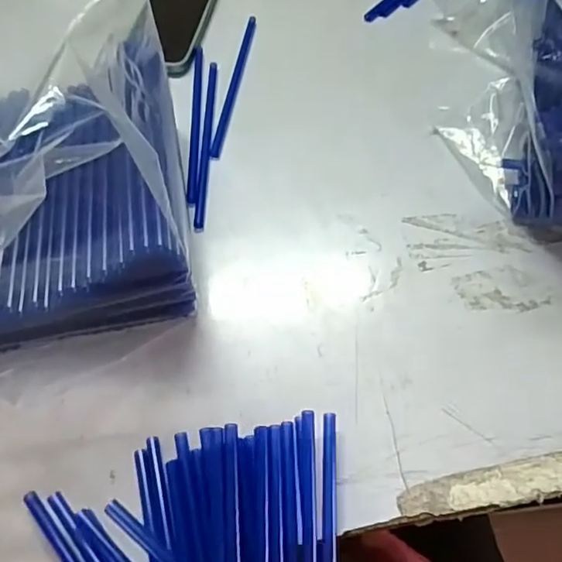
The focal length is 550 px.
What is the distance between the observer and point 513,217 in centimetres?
45.9

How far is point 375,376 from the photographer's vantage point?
1.281ft

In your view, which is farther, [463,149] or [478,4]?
[478,4]

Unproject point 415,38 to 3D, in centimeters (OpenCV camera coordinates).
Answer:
(14.9, -26.8, 60.5)

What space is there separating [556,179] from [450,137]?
0.13 meters

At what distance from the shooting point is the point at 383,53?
58.9 centimetres

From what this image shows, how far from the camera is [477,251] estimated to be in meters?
0.45

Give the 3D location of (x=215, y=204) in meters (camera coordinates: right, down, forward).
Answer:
(-0.058, -0.067, 0.483)

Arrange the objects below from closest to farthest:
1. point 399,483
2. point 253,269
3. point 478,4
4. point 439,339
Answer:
point 399,483 → point 439,339 → point 253,269 → point 478,4

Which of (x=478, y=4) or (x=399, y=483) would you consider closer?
(x=399, y=483)

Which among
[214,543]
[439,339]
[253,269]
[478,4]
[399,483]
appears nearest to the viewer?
[214,543]

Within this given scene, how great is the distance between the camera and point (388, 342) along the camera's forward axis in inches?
15.96

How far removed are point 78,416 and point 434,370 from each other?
25.4cm

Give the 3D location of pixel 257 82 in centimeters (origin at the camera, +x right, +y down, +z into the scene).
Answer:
(-2.5, -20.6, 56.9)

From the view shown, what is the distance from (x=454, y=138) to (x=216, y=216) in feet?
0.77

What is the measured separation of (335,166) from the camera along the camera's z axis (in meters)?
0.50

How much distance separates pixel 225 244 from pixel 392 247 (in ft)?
0.46

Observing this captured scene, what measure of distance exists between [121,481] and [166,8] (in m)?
0.53

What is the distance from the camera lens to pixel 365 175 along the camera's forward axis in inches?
19.61

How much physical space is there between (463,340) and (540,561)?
0.84 m

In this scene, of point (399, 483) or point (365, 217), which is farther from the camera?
point (365, 217)

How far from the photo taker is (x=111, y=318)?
40.0 cm

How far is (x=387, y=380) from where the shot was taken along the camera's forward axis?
0.39 metres
